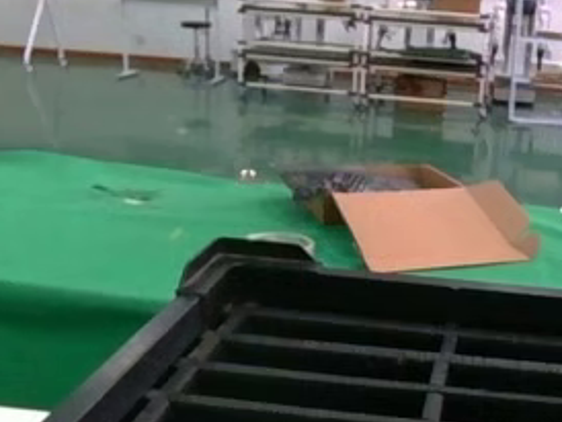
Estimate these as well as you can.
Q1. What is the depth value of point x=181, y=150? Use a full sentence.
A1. Point x=181, y=150 is at a depth of 4812 mm.

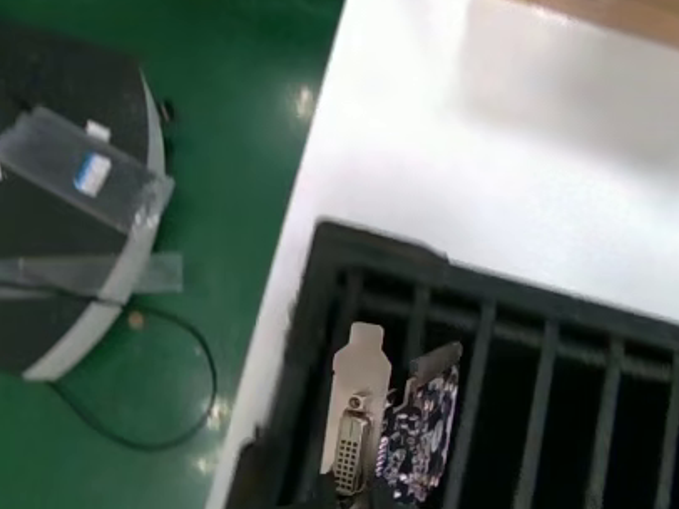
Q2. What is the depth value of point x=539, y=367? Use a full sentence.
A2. Point x=539, y=367 is at a depth of 373 mm.

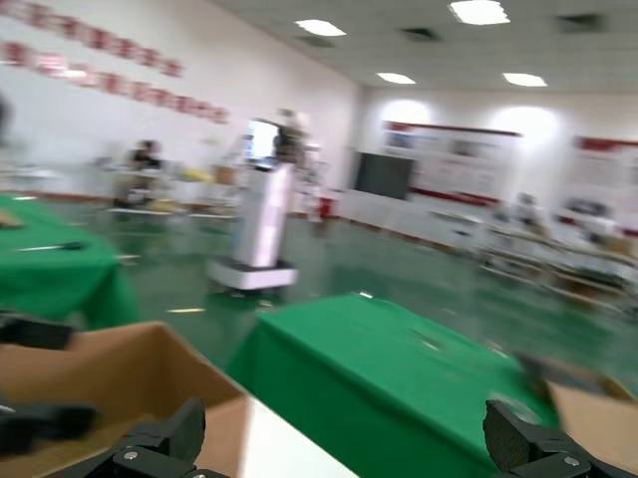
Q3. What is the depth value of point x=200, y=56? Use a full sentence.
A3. Point x=200, y=56 is at a depth of 5900 mm.

